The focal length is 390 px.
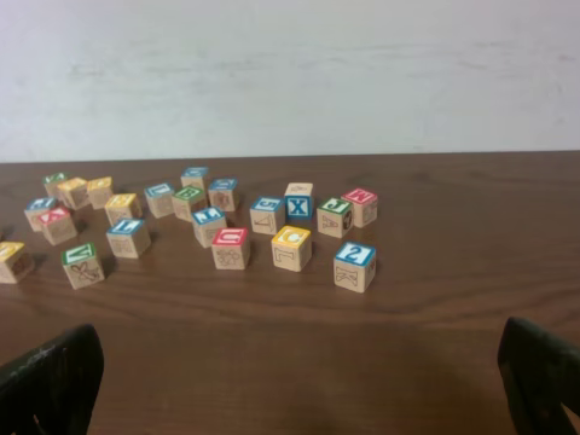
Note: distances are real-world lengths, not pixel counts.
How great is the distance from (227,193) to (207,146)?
0.638ft

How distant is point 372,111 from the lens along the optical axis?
0.577 metres

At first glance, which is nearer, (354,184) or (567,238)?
(567,238)

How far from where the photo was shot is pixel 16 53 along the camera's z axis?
593mm

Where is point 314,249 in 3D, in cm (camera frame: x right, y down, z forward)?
(2.6, 3.3, 40.6)

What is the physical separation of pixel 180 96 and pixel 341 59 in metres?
0.247

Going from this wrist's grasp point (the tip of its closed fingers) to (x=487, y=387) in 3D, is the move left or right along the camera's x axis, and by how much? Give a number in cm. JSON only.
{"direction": "right", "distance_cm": 13.2}

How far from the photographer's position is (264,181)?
54.9 cm

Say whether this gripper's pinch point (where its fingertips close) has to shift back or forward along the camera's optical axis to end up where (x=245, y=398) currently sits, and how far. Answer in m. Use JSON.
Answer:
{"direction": "forward", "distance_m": 0.174}

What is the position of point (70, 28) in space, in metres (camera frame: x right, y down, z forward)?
(-0.318, -0.274, 0.564)

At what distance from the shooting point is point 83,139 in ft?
2.150

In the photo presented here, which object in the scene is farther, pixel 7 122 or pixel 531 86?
pixel 7 122

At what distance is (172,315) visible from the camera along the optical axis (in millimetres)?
342

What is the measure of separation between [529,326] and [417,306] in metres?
0.256

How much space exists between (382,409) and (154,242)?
299 mm

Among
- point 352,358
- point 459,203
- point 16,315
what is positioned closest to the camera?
point 352,358

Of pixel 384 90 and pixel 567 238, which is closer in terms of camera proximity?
pixel 567 238

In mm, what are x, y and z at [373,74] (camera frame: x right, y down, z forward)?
(118, -202, 549)

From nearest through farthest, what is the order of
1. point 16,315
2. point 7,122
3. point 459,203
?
point 16,315 → point 459,203 → point 7,122

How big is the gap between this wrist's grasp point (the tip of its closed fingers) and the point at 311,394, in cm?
19.3

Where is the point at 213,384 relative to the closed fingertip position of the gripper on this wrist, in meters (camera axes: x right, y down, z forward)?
(-0.055, 0.085, 0.185)

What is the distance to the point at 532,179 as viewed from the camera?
0.501 m

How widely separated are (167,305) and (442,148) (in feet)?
1.498

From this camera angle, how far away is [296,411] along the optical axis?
258 millimetres

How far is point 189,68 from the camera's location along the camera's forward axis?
57.4 cm

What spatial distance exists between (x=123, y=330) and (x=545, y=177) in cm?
52.6

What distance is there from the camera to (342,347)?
29.8 cm
